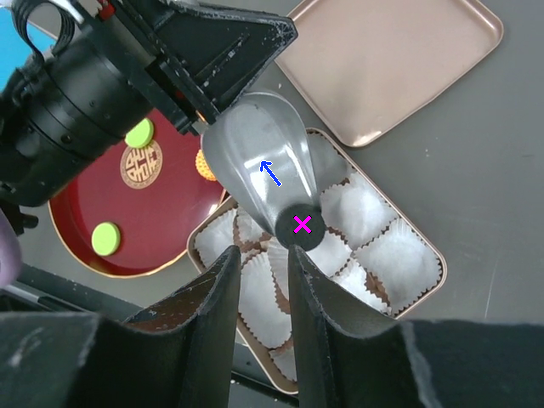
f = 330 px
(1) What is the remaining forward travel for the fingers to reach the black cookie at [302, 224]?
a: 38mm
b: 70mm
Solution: b
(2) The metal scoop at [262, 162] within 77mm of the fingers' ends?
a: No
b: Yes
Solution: a
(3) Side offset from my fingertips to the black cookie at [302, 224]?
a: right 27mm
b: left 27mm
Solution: a
